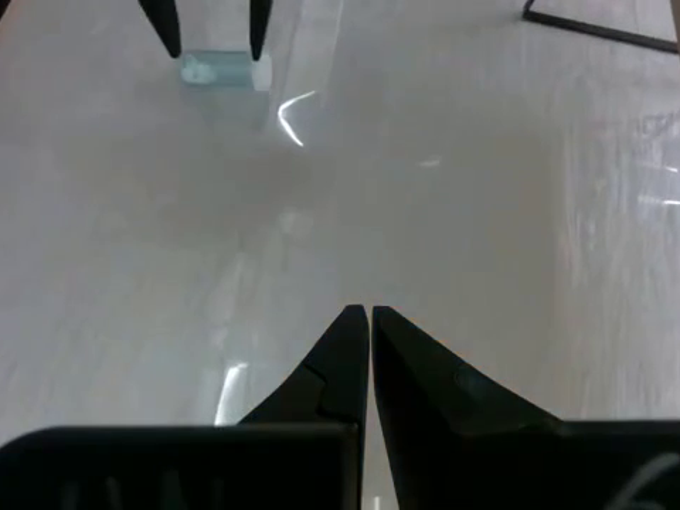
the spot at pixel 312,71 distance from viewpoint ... 34.8 centimeters
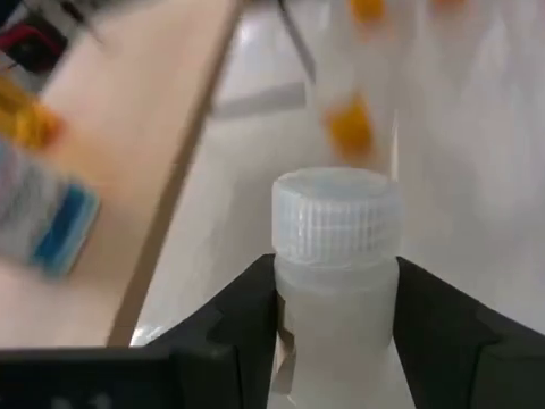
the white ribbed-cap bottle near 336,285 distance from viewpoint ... 8.2 centimeters
